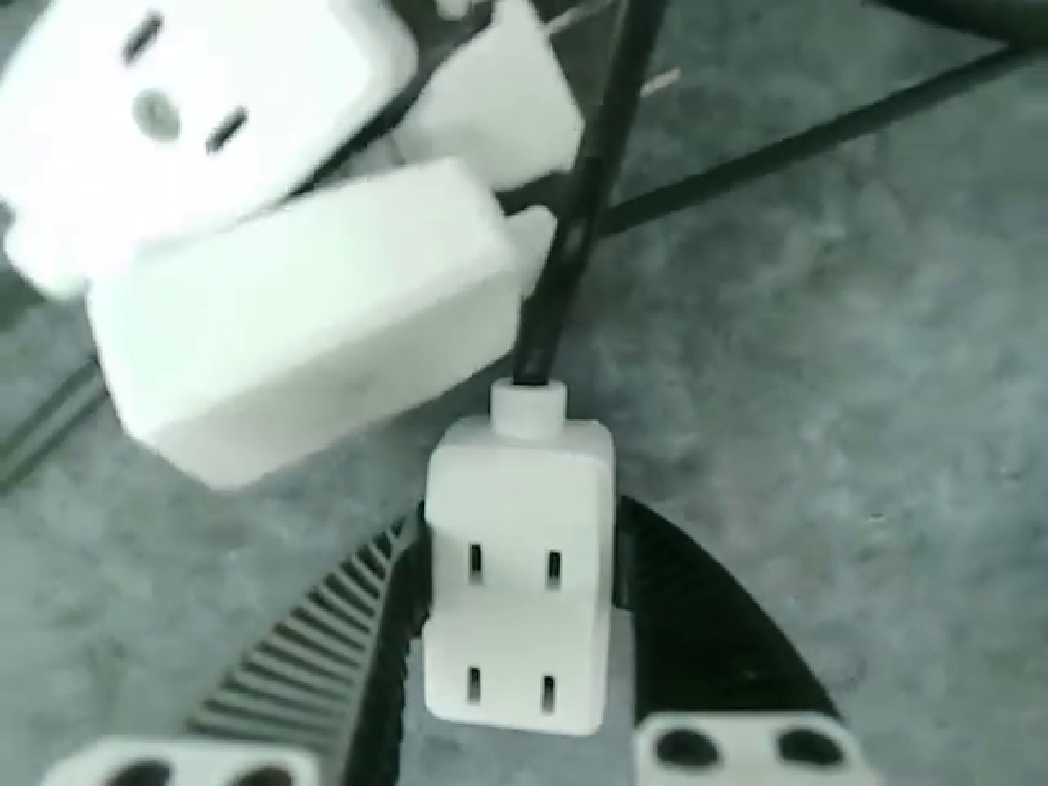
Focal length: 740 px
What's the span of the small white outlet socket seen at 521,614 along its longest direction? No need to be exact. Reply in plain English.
It comes to about 56 mm.
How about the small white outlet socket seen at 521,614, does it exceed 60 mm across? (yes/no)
no
